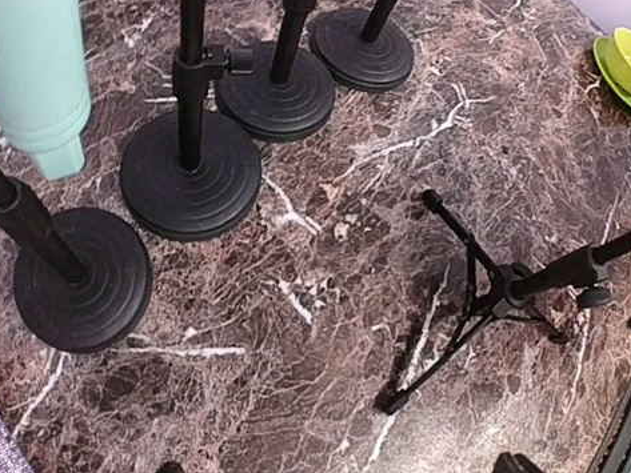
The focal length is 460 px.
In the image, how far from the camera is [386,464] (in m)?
0.314

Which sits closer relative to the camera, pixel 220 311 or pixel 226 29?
pixel 220 311

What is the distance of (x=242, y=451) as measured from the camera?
0.974ft

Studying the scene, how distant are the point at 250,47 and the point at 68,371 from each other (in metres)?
0.318

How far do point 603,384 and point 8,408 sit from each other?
523 millimetres

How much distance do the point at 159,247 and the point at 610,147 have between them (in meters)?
0.536

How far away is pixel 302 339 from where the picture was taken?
1.099ft

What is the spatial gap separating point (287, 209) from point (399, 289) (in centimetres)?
11.1

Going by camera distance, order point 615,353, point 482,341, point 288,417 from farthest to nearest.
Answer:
point 615,353 > point 482,341 > point 288,417

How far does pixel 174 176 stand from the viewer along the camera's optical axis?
1.102 feet

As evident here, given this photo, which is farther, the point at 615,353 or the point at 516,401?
the point at 615,353

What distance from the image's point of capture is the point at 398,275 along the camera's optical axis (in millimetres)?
369

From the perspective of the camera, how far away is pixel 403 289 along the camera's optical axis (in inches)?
14.40

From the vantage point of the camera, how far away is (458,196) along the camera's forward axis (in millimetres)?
410

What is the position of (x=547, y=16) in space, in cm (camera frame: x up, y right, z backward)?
(33.0, 34.1, -56.6)

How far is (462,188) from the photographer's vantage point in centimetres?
41.4

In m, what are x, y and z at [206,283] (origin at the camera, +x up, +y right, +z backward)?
(-0.034, -0.081, -0.333)
